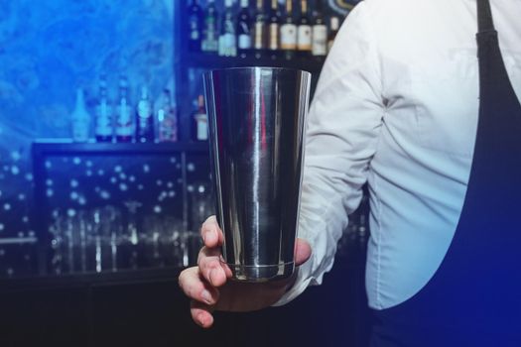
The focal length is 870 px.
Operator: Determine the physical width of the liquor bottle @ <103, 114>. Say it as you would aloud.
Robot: seven centimetres
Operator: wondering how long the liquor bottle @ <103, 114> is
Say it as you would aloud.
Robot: thirty centimetres
